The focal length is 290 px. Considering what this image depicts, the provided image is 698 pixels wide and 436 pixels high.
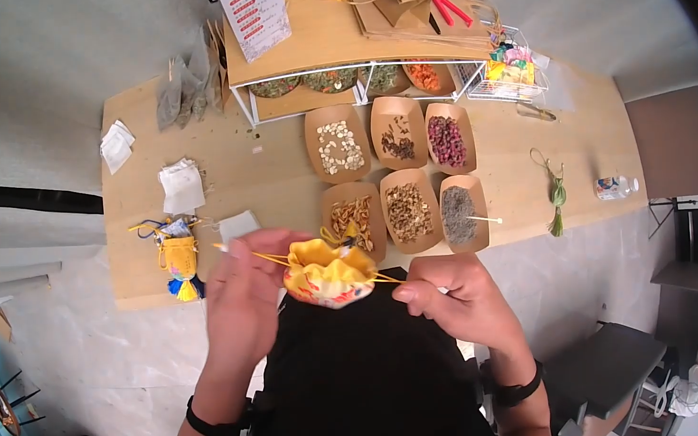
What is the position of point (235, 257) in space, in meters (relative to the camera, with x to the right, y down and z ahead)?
(-0.084, 0.029, 0.204)

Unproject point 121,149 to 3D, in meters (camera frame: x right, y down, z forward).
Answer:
(-0.552, -0.191, 0.548)

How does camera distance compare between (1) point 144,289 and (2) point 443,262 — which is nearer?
(2) point 443,262

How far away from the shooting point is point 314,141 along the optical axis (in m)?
0.605

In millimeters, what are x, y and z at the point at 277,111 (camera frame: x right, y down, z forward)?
(-147, -235, 589)

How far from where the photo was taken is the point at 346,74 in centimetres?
58.3

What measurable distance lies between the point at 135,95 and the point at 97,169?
0.733 ft

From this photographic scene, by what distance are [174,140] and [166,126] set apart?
0.136 feet

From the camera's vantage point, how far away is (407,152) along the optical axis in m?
0.641

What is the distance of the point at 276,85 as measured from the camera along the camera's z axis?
56.1 cm

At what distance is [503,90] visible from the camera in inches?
26.14

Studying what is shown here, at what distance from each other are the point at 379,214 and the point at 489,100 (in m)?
0.471

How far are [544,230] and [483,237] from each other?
0.848ft

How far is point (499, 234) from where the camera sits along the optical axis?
664 millimetres

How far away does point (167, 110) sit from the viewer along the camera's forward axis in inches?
20.22

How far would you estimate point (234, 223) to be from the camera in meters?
0.569

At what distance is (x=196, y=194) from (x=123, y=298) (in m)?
0.341

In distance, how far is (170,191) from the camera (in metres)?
0.555

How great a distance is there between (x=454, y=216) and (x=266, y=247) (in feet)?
1.655

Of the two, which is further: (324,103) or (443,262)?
(324,103)
